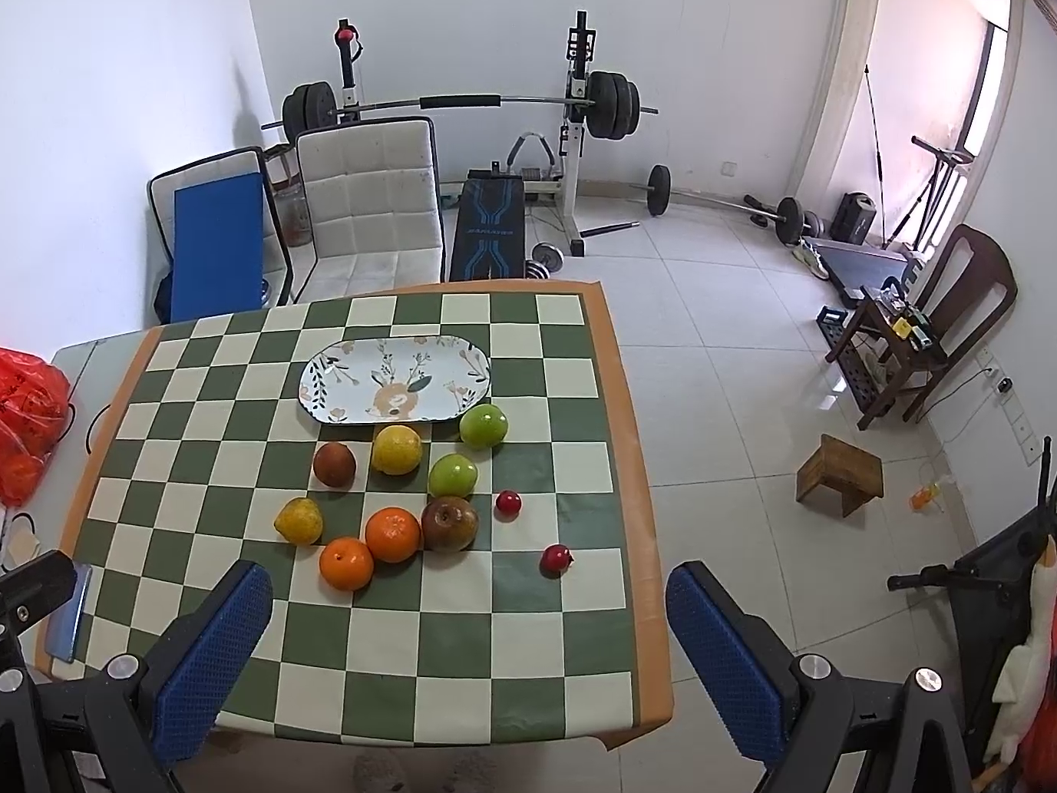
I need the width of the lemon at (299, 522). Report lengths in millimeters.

55mm.

